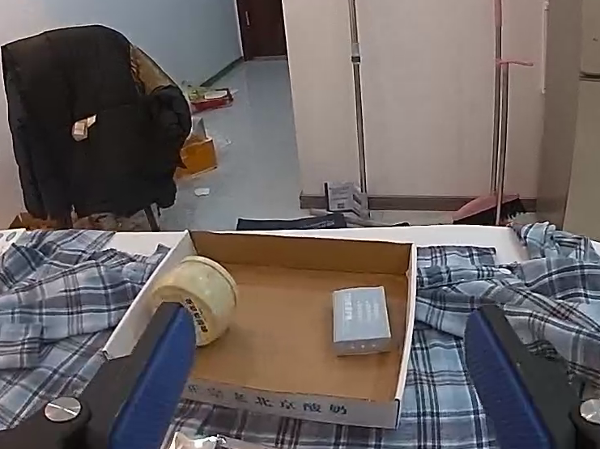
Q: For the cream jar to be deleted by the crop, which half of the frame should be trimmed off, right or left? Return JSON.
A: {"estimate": "left"}
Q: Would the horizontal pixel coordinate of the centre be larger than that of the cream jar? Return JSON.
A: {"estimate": "yes"}
